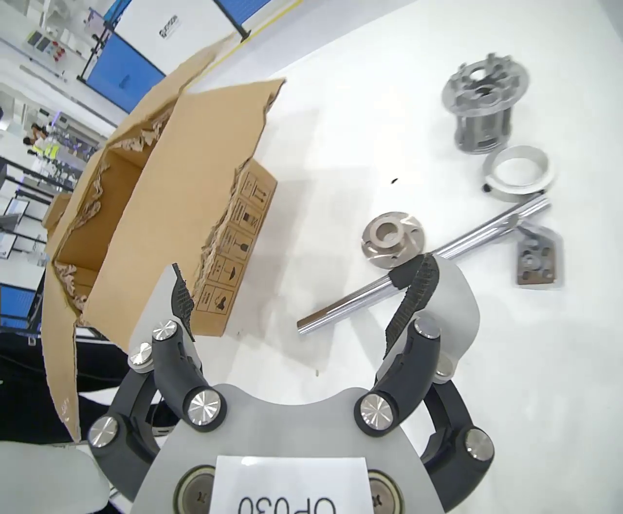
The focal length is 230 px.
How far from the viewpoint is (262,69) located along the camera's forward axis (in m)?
2.004

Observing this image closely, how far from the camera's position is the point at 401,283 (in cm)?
19.5

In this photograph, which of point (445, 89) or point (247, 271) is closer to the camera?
point (445, 89)

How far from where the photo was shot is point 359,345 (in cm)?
21.0

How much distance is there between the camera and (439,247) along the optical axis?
0.195m

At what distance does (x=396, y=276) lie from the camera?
198mm

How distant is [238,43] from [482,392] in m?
3.614

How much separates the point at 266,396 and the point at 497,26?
486mm

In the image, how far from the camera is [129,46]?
2.777 meters

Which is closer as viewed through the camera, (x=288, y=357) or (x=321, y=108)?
(x=288, y=357)

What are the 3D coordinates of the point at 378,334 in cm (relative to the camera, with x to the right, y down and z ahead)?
(7.1, 7.5, 20.4)

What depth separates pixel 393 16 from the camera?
12.74 inches

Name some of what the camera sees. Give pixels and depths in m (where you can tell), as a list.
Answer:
- flanged disc [392, 236]: 0.213 m
- ring [517, 171]
- shiny rod [459, 244]: 0.182 m
- small plate [537, 259]: 0.152 m
- cage-shaped hub [484, 104]: 0.158 m

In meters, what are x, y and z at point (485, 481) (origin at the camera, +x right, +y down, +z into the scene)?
(0.125, 0.152, 0.133)

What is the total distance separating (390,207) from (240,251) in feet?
0.650

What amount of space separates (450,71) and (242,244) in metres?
0.326

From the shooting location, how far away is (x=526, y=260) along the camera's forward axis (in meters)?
0.157
